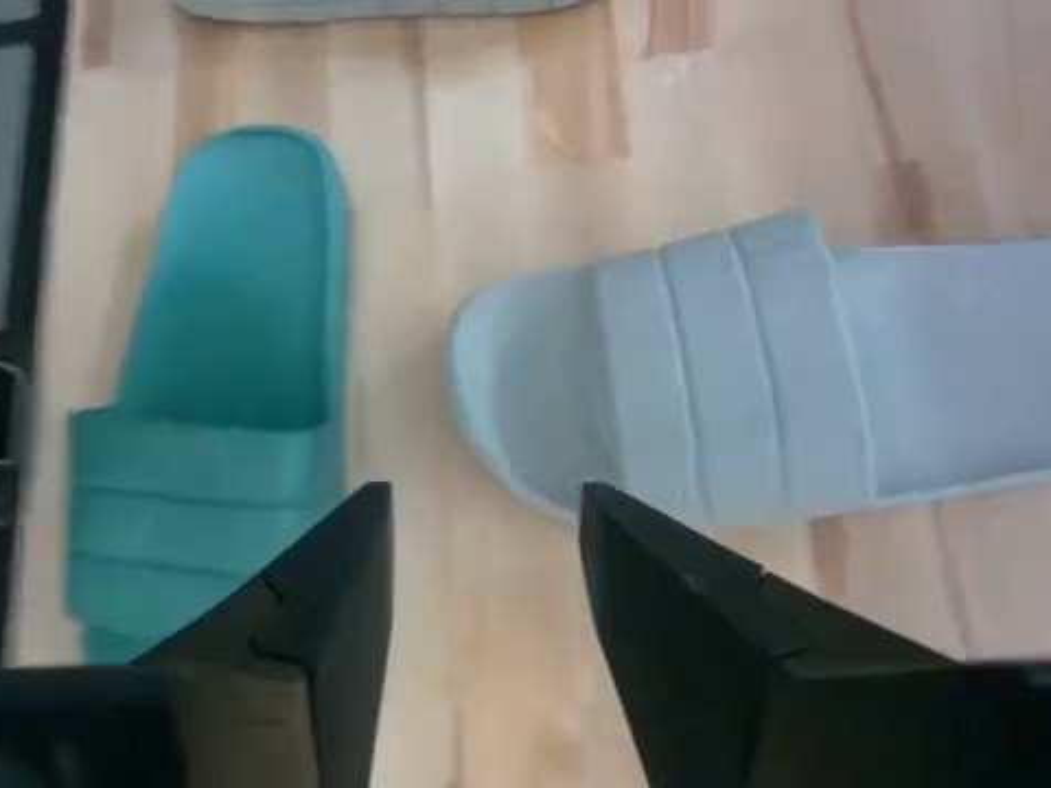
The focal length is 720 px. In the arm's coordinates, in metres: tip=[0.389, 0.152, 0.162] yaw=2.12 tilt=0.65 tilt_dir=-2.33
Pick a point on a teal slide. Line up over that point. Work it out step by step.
Teal slide: at (209, 473)
Going straight down, the gripper lands at: (552, 553)
Offset right in the picture ≈ -0.105 m
Offset up in the picture ≈ 0.023 m
Picture right, in the arm's axes = (cos(yaw), sin(yaw)) = (cos(2.12), sin(2.12)) = (-0.522, 0.853)
Picture up, in the arm's axes = (-sin(yaw), cos(yaw)) = (-0.853, -0.522)
Move = offset right * picture right + offset up * picture up = -0.105 * (-0.522, 0.853) + 0.023 * (-0.853, -0.522) = (0.035, -0.102) m
Target = tip + move = (0.389, 0.152) + (0.035, -0.102) = (0.424, 0.050) m
Length of the move = sqrt(0.035^2 + (-0.102)^2) = 0.108 m
Already lined up (within 0.02 m)? 0.108 >= 0.02, so no
